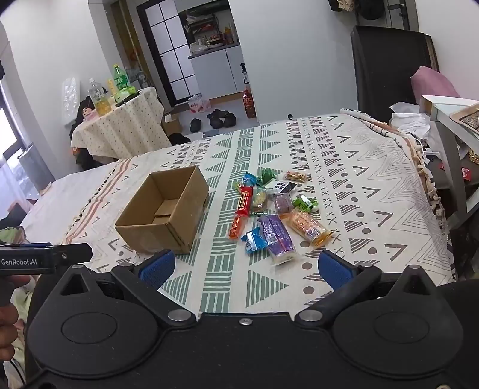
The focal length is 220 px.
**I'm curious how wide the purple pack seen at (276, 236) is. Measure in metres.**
0.04 metres.

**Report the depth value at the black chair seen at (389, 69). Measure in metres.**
0.60 metres.

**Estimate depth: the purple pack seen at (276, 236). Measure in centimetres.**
40 centimetres.

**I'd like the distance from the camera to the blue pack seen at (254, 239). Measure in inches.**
16 inches.

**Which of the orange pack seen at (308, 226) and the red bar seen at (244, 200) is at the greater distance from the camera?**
The red bar.

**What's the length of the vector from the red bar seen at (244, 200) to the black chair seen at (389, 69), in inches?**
29 inches.

